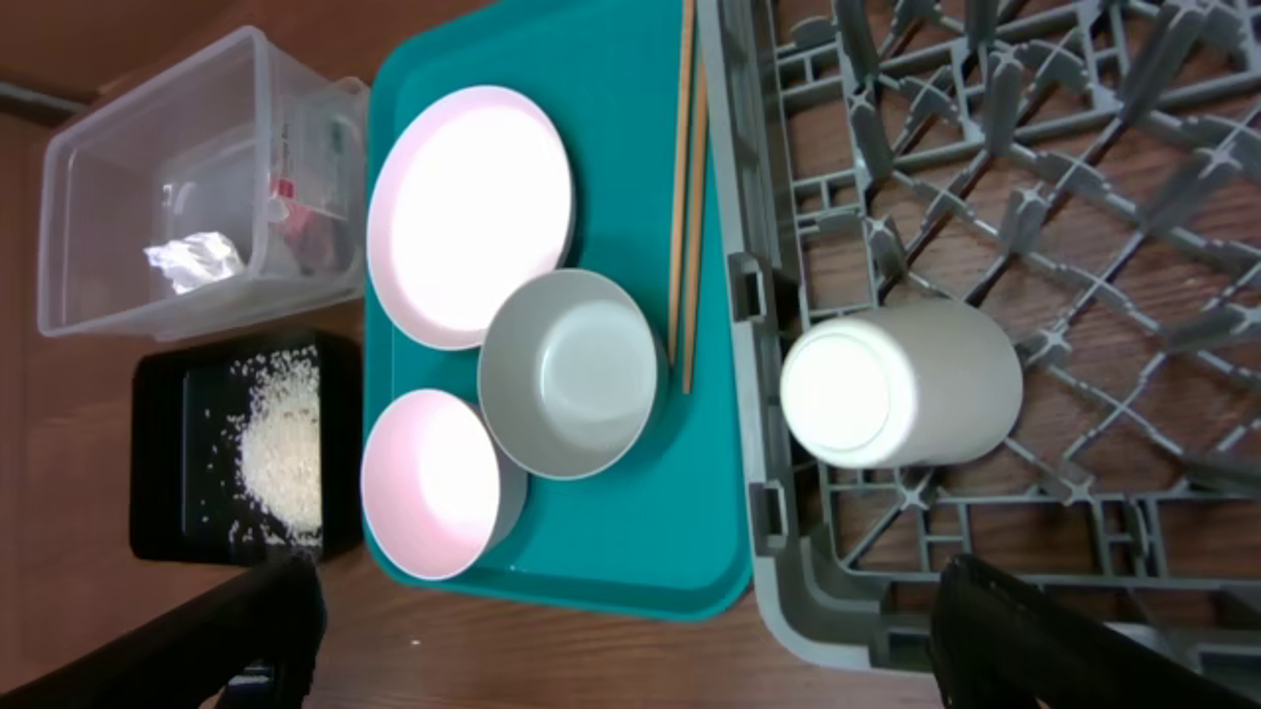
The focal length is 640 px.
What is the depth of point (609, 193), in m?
0.413
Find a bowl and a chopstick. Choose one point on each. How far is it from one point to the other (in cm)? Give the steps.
Bowl: at (572, 367), depth ≈ 41.1 cm
Chopstick: at (676, 282), depth ≈ 38.1 cm
Difference in the image plane ≈ 8.2 cm
Depth difference = 41.1 − 38.1 = 3.0 cm
Total distance = √(difference in the image plane² + depth difference²) = √(8.2² + 3.0²) = 8.7 cm
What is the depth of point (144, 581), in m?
0.644
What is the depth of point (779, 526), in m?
0.260
